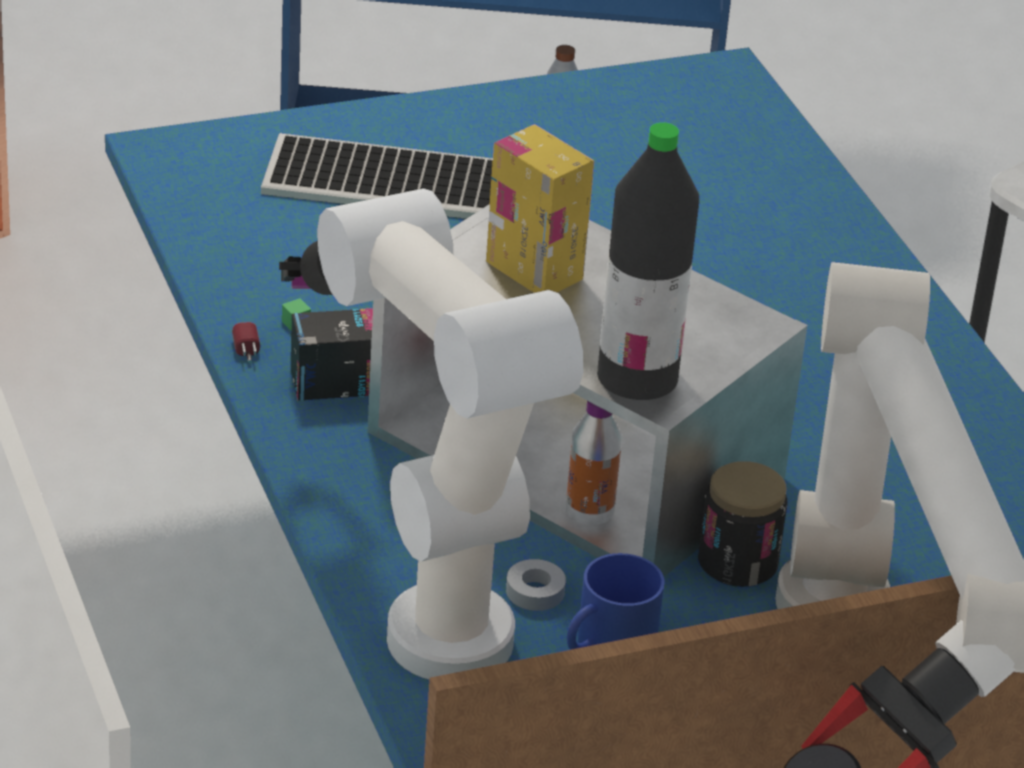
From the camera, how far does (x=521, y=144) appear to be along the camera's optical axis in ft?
11.285

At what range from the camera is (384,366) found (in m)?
3.561

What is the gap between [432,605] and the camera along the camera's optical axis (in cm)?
326.5

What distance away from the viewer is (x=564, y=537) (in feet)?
11.442

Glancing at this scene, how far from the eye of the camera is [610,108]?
13.874 ft

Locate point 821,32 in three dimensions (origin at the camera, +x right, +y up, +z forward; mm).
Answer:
(562, 638, 5700)

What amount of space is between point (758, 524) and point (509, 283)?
1.295 feet

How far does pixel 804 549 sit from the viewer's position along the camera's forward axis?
3.326 meters

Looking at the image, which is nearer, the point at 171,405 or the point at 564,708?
the point at 564,708

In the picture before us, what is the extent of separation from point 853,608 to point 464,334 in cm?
49.7

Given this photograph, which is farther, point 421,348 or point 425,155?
point 425,155

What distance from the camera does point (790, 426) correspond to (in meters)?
3.553

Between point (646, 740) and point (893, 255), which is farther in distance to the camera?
point (893, 255)

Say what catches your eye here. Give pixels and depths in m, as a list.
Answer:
- plug [246, 339]: 3.712 m
- keyboard [375, 173]: 4.032 m

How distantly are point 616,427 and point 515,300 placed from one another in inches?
17.88

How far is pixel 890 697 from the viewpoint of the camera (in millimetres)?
3100

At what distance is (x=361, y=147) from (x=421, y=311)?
101.0cm

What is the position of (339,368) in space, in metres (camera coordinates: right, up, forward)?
(-0.200, 0.018, 3.646)
